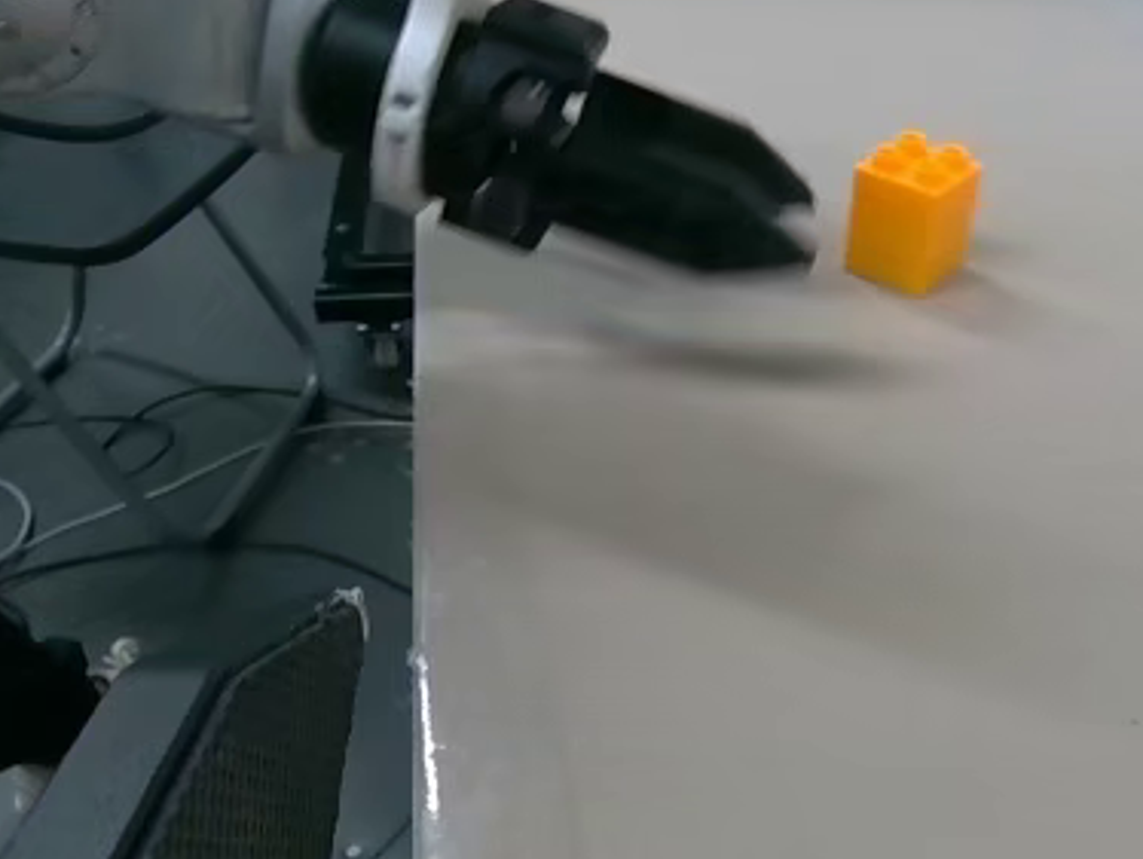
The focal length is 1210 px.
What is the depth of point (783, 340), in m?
0.363
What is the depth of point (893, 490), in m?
0.308
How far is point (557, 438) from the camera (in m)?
0.326
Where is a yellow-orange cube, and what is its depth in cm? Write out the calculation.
Position in the image: (915, 191)
Edge pixels: (897, 288), (925, 138)
Size in the image = sqrt((925 - 897)^2 + (288 - 138)^2) = 153 px
Physical size: about 4.8 cm
Depth = focal length * physical size / size in the image = 1210 * 4.8 / 153 = 38.0 cm
